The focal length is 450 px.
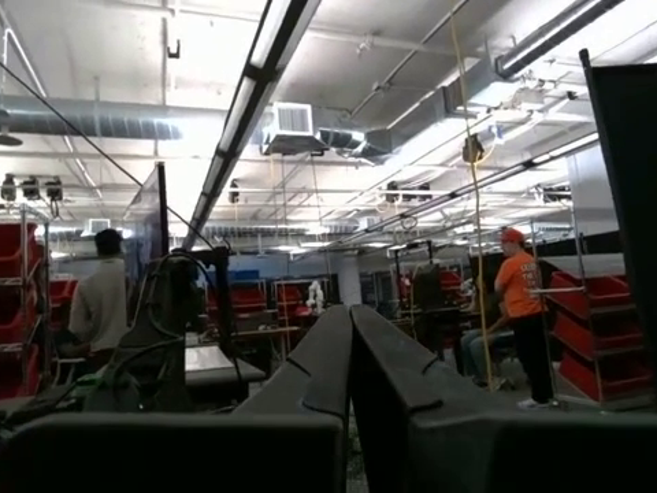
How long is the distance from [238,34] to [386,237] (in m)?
3.147

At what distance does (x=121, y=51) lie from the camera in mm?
2892

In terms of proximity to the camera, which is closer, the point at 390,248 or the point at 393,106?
the point at 393,106

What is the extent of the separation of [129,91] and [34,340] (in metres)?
1.927

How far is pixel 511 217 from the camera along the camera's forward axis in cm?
523.3

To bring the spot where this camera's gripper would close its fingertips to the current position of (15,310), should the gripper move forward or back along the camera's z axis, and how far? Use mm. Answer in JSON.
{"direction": "forward", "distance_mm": 2187}

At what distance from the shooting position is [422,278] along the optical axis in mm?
4854

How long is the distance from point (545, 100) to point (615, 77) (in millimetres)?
2948

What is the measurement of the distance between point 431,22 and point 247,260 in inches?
123.76

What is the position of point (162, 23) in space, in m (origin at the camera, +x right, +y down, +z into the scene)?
(-1.045, -1.396, 2.709)

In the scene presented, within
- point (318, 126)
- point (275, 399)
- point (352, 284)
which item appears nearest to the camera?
point (275, 399)

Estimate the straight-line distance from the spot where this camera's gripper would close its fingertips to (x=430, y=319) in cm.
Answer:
476.5

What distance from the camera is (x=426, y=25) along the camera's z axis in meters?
3.006

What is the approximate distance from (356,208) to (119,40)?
3205mm

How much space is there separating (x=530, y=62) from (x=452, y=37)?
55.7 cm

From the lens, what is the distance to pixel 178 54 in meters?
2.976

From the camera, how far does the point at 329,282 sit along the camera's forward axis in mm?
5210

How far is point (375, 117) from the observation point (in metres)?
4.085

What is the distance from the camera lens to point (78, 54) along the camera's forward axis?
2855 millimetres

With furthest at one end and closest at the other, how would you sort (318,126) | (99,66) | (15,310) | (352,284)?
1. (352,284)
2. (318,126)
3. (99,66)
4. (15,310)

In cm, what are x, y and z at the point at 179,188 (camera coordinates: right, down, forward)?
(-149.4, -58.3, 436.5)

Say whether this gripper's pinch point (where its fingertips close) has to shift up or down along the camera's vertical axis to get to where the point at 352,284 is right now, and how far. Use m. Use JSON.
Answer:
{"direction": "down", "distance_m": 0.431}

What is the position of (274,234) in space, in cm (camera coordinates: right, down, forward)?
(-64.3, -13.6, 520.0)

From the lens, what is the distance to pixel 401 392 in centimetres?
6.5

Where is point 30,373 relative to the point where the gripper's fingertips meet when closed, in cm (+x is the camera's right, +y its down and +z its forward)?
(-165.1, 68.2, 222.2)

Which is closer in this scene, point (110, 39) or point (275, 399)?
point (275, 399)
